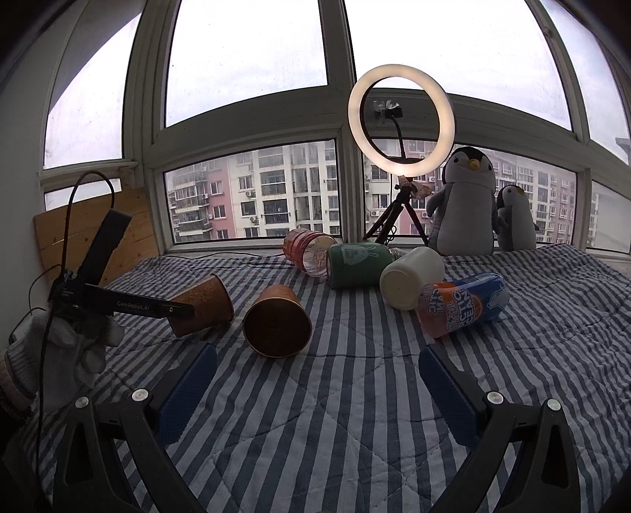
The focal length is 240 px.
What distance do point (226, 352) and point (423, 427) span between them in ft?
0.756

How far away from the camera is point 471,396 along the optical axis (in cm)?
6.3

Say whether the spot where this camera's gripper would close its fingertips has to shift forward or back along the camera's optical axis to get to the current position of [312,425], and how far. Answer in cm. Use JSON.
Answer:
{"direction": "forward", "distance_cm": 4.6}

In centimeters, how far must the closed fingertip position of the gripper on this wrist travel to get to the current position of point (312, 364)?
13.6

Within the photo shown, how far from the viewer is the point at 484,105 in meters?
0.448

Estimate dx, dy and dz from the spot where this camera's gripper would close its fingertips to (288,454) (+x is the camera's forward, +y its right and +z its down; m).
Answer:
(0.019, -0.022, 0.102)

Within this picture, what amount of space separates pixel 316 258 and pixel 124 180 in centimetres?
75.1

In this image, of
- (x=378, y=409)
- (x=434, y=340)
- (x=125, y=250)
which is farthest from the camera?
(x=125, y=250)

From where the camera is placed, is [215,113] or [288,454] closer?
[288,454]

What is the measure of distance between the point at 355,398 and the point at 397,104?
612 millimetres

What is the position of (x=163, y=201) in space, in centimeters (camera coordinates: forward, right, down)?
(76.0, -57.3, -27.5)

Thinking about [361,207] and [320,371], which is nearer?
[320,371]

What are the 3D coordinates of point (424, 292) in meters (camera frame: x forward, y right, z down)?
(0.280, 0.134, 0.022)

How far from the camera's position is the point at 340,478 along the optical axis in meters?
0.127

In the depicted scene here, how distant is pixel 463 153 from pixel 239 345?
0.635m

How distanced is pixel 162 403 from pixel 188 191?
2.874 ft

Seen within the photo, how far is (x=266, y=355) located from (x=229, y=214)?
2.068 ft

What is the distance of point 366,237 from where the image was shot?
671mm

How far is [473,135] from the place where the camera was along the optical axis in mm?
480

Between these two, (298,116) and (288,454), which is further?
(298,116)

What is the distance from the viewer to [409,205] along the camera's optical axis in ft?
1.759

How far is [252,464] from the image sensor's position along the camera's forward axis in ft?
0.454

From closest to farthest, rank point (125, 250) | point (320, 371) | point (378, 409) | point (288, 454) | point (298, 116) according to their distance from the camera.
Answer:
point (288, 454)
point (378, 409)
point (320, 371)
point (298, 116)
point (125, 250)

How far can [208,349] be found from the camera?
0.098m

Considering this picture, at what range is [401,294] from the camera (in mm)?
325

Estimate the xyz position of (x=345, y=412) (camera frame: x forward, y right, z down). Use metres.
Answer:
(0.186, 0.025, 0.120)

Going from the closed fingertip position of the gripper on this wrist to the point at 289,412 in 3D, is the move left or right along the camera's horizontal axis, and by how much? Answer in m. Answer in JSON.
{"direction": "left", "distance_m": 0.025}
